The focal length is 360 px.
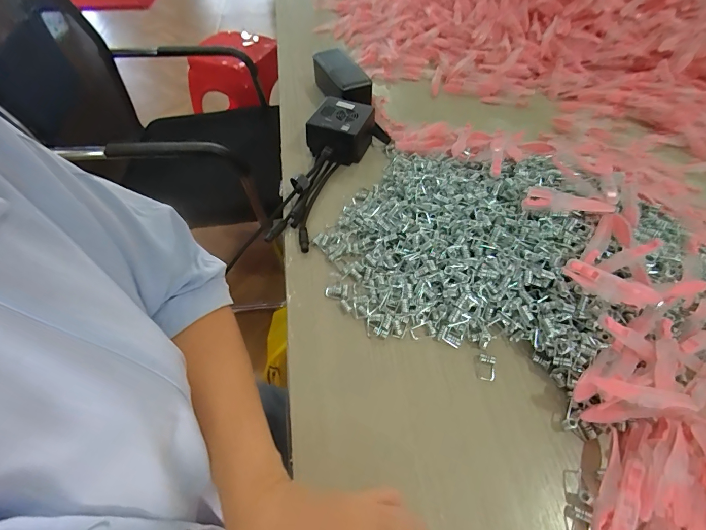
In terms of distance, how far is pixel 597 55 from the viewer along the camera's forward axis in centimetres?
61.2

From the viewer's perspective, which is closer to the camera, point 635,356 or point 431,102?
point 635,356

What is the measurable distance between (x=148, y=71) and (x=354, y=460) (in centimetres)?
245.2

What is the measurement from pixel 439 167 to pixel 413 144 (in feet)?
0.252

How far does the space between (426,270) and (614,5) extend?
614 mm

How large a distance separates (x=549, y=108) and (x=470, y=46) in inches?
8.59

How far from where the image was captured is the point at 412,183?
1.450 ft

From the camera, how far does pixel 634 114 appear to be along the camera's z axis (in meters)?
0.555

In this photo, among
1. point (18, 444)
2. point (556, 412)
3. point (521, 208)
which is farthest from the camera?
point (521, 208)

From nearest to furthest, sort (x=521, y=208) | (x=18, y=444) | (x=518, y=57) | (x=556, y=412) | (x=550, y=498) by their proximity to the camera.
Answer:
(x=18, y=444)
(x=550, y=498)
(x=556, y=412)
(x=521, y=208)
(x=518, y=57)

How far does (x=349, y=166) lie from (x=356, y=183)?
0.042 metres

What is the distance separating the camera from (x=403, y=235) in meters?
0.389

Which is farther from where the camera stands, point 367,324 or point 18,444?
point 367,324

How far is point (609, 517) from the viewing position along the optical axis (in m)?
0.251

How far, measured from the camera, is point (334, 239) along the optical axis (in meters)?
0.411

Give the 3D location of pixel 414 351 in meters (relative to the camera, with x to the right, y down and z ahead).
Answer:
(0.056, 0.079, 0.334)

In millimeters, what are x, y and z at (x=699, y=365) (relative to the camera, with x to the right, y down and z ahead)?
(300, 87, 314)

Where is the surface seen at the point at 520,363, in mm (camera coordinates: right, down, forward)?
(152, 89, 330)

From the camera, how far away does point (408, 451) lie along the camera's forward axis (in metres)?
0.284

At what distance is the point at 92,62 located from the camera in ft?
6.589

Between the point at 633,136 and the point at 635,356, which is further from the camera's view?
the point at 633,136

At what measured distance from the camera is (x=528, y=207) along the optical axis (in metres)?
0.371

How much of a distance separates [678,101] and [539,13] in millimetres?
290
